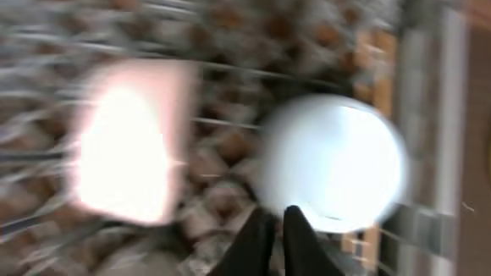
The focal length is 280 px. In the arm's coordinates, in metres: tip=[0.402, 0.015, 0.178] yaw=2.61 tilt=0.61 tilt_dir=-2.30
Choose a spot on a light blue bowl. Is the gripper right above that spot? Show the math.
Light blue bowl: pixel (329, 162)
Going straight down, the gripper lands at: (246, 183)
Error right in the image ≈ 0.052 m
Error up in the image ≈ 0.020 m
Image right, in the arm's axes = (cos(yaw), sin(yaw)) = (cos(2.61), sin(2.61)) = (-0.862, 0.507)
Image up, in the arm's axes = (-sin(yaw), cos(yaw)) = (-0.507, -0.862)
Move = error right * image right + error up * image up = 0.052 * (-0.862, 0.507) + 0.020 * (-0.507, -0.862) = (-0.055, 0.009) m
New position = tip + move = (0.402, 0.015) + (-0.055, 0.009) = (0.347, 0.024) m
Length of the move = sqrt((-0.055)^2 + 0.009^2) = 0.056 m
Lined up (within 0.02 m)? 0.056 >= 0.02, so no
